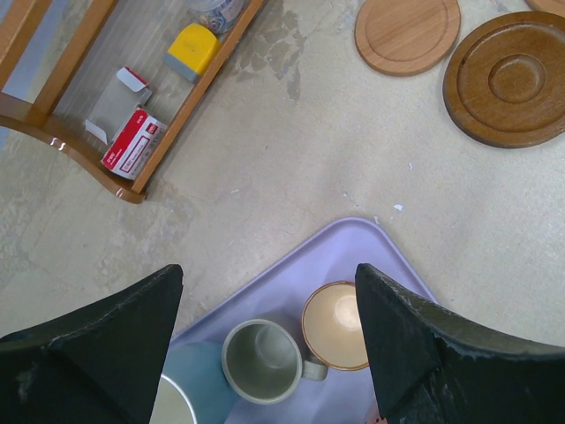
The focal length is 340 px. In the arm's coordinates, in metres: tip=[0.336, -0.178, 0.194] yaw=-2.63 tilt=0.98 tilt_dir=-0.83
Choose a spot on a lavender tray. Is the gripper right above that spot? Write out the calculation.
Lavender tray: pixel (353, 256)
Spot straight below the gripper: (336, 262)
Gap right in the picture ≈ 0.015 m
Gap up in the picture ≈ 0.006 m
Picture right, in the arm's axes = (cos(yaw), sin(yaw)) = (cos(-2.63), sin(-2.63)) = (-0.872, -0.490)
Picture up, in the arm's axes = (-sin(yaw), cos(yaw)) = (0.490, -0.872)
Move = gap right × picture right + gap up × picture up = 0.015 × (-0.872, -0.490) + 0.006 × (0.490, -0.872) = (-0.010, -0.013) m
Goal = tip + move = (0.336, -0.178) + (-0.010, -0.013) = (0.326, -0.191) m
Distance to move = √((-0.010)² + (-0.013)²) = 0.016 m
Lined up (within 0.02 m)? 0.016 < 0.02, so yes
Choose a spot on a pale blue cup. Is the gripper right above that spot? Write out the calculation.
Pale blue cup: pixel (199, 384)
Spot straight below the gripper: (336, 262)
Gap right in the picture ≈ -0.087 m
Gap up in the picture ≈ -0.088 m
Picture right, in the arm's axes = (cos(yaw), sin(yaw)) = (cos(-2.63), sin(-2.63)) = (-0.872, -0.490)
Picture up, in the arm's axes = (-sin(yaw), cos(yaw)) = (0.490, -0.872)
Move = gap right × picture right + gap up × picture up = -0.087 × (-0.872, -0.490) + (-0.088) × (0.490, -0.872) = (0.033, 0.119) m
Goal = tip + move = (0.336, -0.178) + (0.033, 0.119) = (0.369, -0.059) m
Distance to move = √(0.033² + 0.119²) = 0.123 m
Lined up (within 0.02 m)? 0.123 ≥ 0.02, so no
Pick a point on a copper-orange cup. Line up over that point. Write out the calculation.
Copper-orange cup: pixel (335, 324)
Spot straight below the gripper: (336, 262)
Gap right in the picture ≈ 0.002 m
Gap up in the picture ≈ -0.051 m
Picture right, in the arm's axes = (cos(yaw), sin(yaw)) = (cos(-2.63), sin(-2.63)) = (-0.872, -0.490)
Picture up, in the arm's axes = (-sin(yaw), cos(yaw)) = (0.490, -0.872)
Move = gap right × picture right + gap up × picture up = 0.002 × (-0.872, -0.490) + (-0.051) × (0.490, -0.872) = (-0.027, 0.043) m
Goal = tip + move = (0.336, -0.178) + (-0.027, 0.043) = (0.309, -0.135) m
Distance to move = √((-0.027)² + 0.043²) = 0.051 m
Already lined up (within 0.02 m)? 0.051 ≥ 0.02, so no
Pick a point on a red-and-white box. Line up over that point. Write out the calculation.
Red-and-white box: pixel (133, 142)
Spot straight below the gripper: (336, 262)
Gap right in the picture ≈ -0.192 m
Gap up in the picture ≈ 0.116 m
Picture right, in the arm's axes = (cos(yaw), sin(yaw)) = (cos(-2.63), sin(-2.63)) = (-0.872, -0.490)
Picture up, in the arm's axes = (-sin(yaw), cos(yaw)) = (0.490, -0.872)
Move = gap right × picture right + gap up × picture up = -0.192 × (-0.872, -0.490) + 0.116 × (0.490, -0.872) = (0.224, -0.007) m
Goal = tip + move = (0.336, -0.178) + (0.224, -0.007) = (0.560, -0.185) m
Distance to move = √(0.224² + (-0.007)²) = 0.224 m
Already lined up (within 0.02 m)? 0.224 ≥ 0.02, so no
